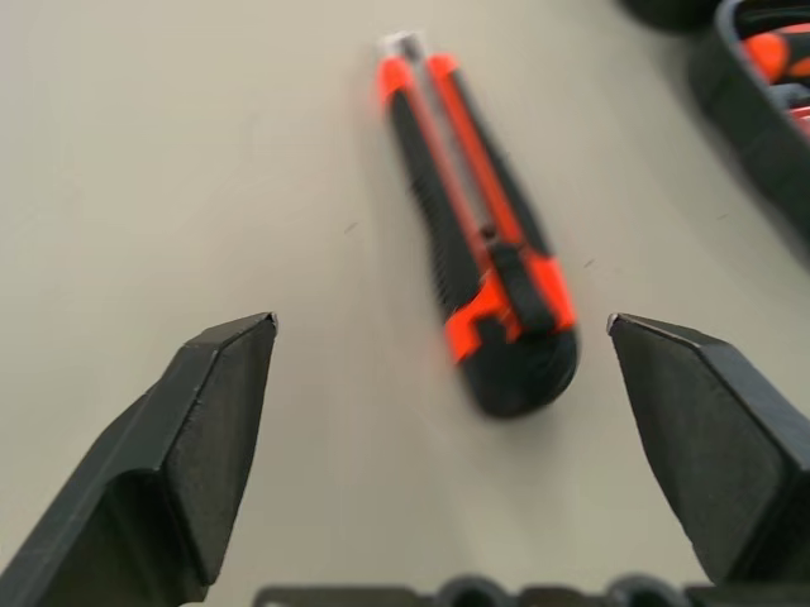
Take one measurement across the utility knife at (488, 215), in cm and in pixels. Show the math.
Actual size ≈ 3.5 cm
Edge pixels: (427, 233), (530, 204)
Apparent size = sqrt((530 - 427)^2 + (233 - 204)^2) = 107 px
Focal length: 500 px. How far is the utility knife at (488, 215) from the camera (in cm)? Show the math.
Distance = focal length * actual size / apparent size = 500 * 3.5 / 107 = 16.4 cm
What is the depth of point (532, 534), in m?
0.128
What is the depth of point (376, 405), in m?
0.137
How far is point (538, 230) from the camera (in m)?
0.157
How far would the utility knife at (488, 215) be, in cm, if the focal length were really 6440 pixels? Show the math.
Distance = focal length * actual size / apparent size = 6440 * 3.5 / 107 = 210.7 cm
